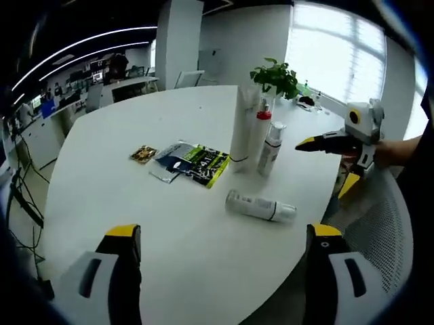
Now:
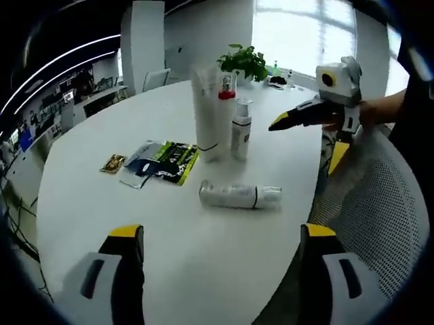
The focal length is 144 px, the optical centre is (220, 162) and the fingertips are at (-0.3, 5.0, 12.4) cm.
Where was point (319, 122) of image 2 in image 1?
[339, 152]
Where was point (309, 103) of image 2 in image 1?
[334, 134]
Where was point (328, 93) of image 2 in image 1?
[352, 129]
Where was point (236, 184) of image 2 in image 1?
[259, 197]
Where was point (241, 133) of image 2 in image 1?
[271, 153]
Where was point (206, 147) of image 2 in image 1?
[237, 159]
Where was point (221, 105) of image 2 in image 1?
[257, 124]
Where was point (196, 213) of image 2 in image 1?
[220, 217]
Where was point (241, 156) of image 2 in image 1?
[265, 172]
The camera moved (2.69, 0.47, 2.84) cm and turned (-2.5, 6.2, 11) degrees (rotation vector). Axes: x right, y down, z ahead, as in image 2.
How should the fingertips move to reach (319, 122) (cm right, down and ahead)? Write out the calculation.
Same point in image 1: (339, 152)
Lens distortion: too large to triangulate
Depth by eye: about 23.1 cm
Right of the camera: about 19.8 cm
Down from the camera: about -8.1 cm
Offset = (right, down, depth) - fingertips = (19.8, -8.1, 23.1) - (-0.3, 5.0, 12.4) = (20.1, -13.1, 10.7) cm
Between the fingers? no
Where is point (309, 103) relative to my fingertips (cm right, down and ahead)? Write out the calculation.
Same point in image 1: (334, 134)
Lens distortion: too large to triangulate
Depth by eye: about 22.7 cm
Right of the camera: about 17.6 cm
Down from the camera: about -11.6 cm
Offset = (right, down, depth) - fingertips = (17.6, -11.6, 22.7) - (-0.3, 5.0, 12.4) = (17.9, -16.6, 10.3) cm
Between the fingers? no
